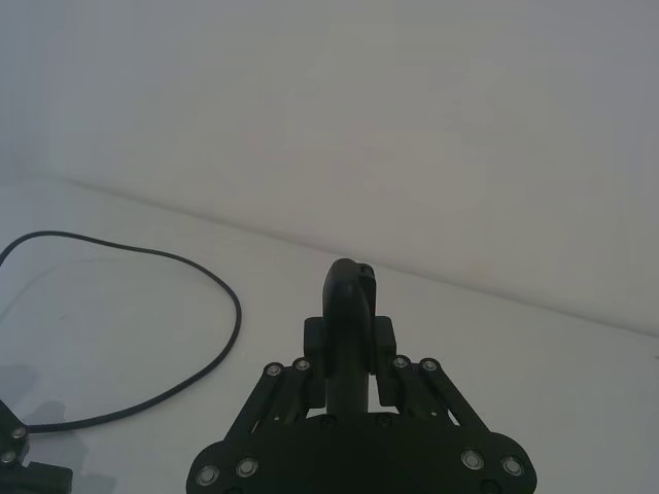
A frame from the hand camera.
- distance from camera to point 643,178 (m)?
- 0.390 meters
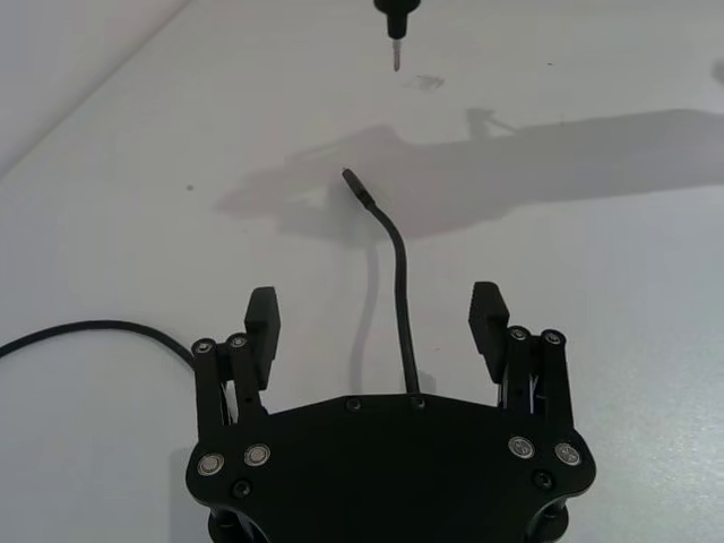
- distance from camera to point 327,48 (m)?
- 0.380 meters
